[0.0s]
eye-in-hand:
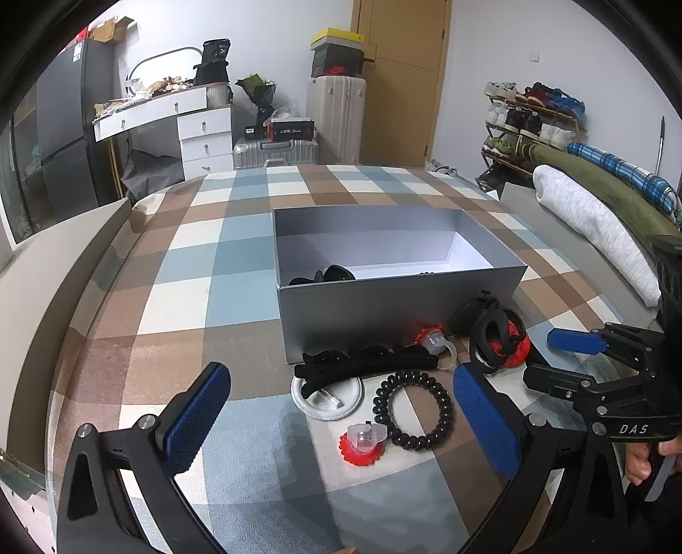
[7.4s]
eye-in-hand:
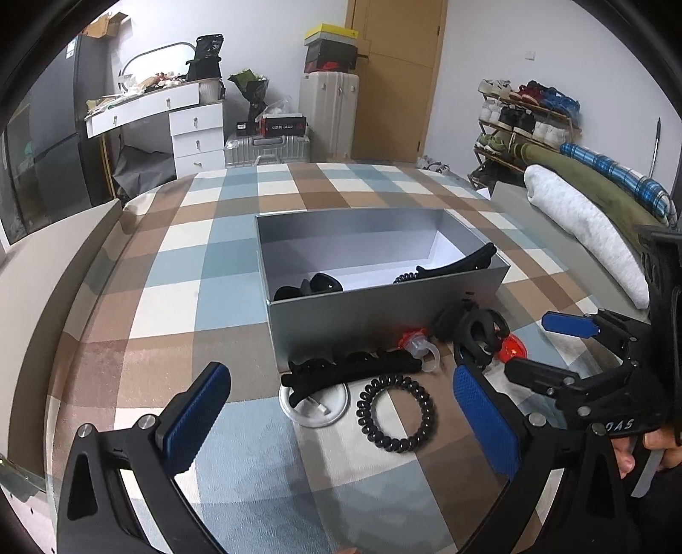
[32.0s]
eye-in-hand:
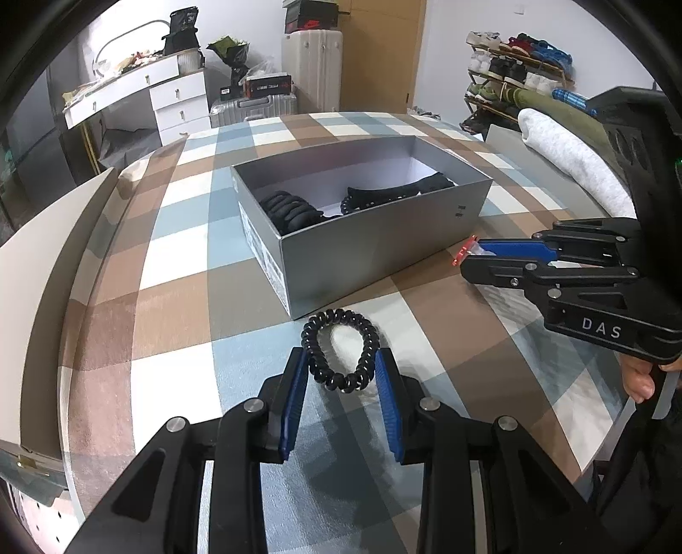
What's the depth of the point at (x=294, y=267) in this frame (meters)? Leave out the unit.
0.126
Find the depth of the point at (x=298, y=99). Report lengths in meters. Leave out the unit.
1.253
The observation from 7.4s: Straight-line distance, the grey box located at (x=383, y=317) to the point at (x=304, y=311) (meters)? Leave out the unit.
0.051
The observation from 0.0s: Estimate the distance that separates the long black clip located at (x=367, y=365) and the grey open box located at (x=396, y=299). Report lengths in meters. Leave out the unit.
0.044
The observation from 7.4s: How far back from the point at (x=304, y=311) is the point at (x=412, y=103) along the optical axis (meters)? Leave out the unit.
1.700
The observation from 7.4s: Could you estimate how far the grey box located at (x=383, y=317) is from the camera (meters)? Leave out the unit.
0.158
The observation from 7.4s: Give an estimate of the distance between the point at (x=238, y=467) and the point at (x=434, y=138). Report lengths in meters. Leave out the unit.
2.581
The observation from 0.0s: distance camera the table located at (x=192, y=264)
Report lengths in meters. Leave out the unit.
0.233
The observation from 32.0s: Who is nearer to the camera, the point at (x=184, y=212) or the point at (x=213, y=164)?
point at (x=184, y=212)
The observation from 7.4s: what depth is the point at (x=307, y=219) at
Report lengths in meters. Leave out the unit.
0.202
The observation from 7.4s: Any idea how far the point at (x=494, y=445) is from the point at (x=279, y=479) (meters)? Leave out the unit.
0.109
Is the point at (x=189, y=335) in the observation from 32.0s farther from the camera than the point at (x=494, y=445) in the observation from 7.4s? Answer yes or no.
yes
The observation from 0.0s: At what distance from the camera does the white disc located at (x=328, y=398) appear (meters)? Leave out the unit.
0.144
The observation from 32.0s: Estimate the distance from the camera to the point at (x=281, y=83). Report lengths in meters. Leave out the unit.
1.016
